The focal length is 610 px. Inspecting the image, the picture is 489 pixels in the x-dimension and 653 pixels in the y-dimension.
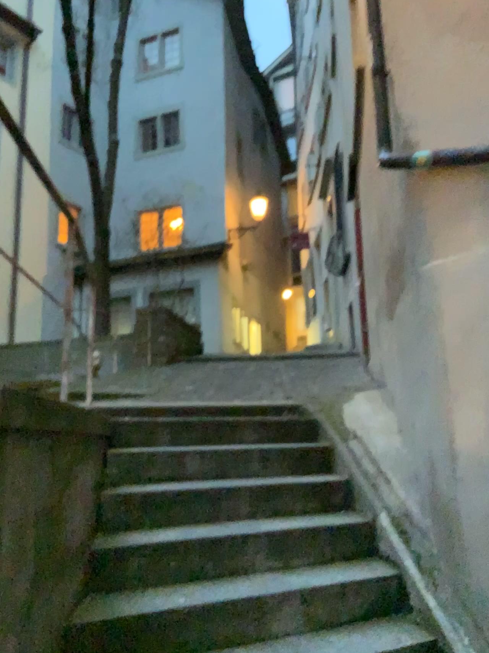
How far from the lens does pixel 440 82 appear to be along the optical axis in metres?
2.80

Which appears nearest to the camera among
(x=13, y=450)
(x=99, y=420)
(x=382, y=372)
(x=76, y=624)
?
(x=13, y=450)

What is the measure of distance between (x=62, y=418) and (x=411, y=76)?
2230mm

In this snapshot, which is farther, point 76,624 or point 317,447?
point 317,447

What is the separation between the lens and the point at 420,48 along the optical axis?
113 inches

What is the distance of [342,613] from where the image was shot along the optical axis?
8.47 feet

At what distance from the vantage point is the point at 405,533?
119 inches

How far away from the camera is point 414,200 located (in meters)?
2.95

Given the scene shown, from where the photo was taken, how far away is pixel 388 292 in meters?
3.96

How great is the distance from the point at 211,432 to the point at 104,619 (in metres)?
1.75

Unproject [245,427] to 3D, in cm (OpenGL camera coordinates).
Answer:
(1, -66, -406)

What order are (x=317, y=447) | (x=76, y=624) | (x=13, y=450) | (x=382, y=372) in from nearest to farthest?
(x=13, y=450) → (x=76, y=624) → (x=317, y=447) → (x=382, y=372)

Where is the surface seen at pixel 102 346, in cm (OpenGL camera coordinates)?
(-92, -13, -397)

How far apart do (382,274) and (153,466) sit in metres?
1.89

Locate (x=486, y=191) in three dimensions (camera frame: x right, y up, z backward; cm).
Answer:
(105, 58, -262)

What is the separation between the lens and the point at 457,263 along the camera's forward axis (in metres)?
2.66

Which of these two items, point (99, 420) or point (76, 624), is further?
point (99, 420)

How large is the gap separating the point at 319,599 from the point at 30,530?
4.65 ft

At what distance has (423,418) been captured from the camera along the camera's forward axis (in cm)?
284

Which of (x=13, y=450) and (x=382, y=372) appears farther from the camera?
(x=382, y=372)

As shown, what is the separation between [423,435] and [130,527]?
140 centimetres

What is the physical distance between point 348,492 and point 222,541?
34.6 inches

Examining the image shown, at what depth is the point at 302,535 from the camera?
2.97 m
